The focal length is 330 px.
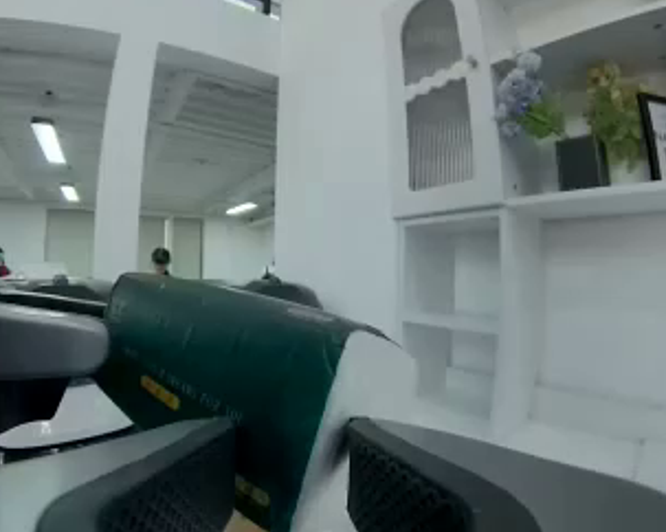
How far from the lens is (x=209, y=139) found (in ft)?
10.390

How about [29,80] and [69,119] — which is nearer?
[29,80]

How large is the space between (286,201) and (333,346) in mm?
1725

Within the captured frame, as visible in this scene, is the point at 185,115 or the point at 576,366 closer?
the point at 576,366

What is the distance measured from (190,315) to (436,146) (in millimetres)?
764

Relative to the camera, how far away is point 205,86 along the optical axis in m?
2.224

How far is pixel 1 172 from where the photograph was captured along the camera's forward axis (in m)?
3.079

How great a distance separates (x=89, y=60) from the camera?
1706mm

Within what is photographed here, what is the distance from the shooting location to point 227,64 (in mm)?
1702

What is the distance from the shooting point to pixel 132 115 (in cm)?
138.0

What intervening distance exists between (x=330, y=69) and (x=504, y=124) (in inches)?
44.12

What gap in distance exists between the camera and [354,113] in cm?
133.1

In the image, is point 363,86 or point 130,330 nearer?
point 130,330

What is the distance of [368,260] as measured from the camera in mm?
1279

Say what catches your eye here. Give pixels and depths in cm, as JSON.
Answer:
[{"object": "pack", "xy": [229, 370], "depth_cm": 11.2}]

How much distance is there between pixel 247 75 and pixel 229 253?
3216mm

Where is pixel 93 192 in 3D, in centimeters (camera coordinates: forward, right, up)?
(401.7, -343.1, 104.3)

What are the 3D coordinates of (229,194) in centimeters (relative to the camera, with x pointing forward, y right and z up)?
(443.3, -143.9, 99.9)
